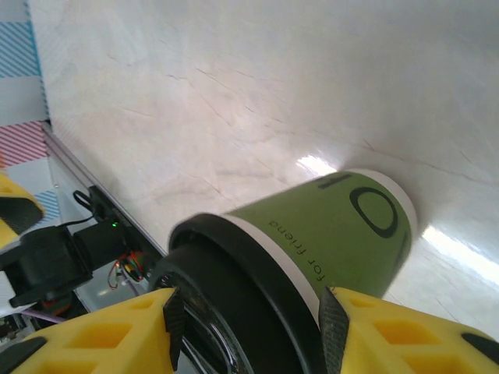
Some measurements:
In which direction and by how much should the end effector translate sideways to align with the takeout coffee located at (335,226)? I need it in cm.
3.4 cm right.
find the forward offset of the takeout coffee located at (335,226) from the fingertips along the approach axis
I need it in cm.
3.5 cm.
